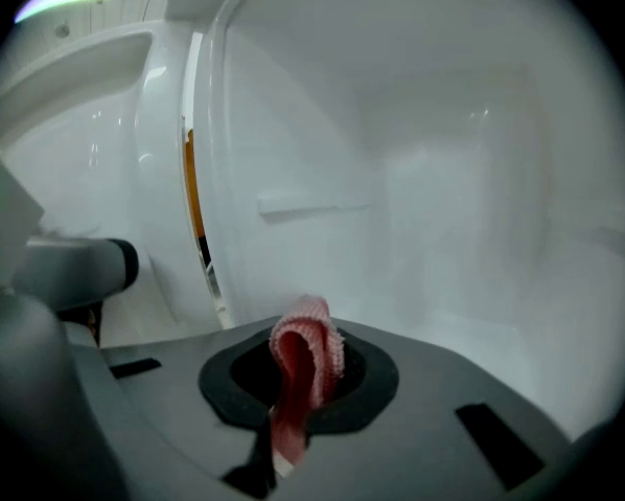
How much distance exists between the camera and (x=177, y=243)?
3.06 inches

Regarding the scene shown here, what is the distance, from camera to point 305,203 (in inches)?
4.36

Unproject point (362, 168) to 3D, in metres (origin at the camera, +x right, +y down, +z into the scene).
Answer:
(0.054, -0.087, 0.154)

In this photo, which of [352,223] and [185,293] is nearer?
[185,293]

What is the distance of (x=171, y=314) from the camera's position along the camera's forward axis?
0.263 feet

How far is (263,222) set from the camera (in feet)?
0.30

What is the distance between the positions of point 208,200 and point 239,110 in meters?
0.06

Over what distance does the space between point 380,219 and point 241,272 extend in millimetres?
157

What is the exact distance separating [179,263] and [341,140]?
16.4 centimetres

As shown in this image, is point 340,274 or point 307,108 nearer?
point 307,108

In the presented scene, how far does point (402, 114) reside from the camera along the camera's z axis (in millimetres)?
119

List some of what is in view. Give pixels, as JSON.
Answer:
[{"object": "pink cloth", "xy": [308, 338]}]

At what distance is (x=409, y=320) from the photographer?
0.541ft

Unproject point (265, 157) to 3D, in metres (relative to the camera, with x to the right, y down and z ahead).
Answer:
(-0.028, -0.056, 0.084)

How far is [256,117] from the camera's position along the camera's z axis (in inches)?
2.88

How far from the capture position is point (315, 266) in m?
0.13

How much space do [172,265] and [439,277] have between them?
0.24m

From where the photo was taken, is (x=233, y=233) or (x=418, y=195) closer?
(x=233, y=233)
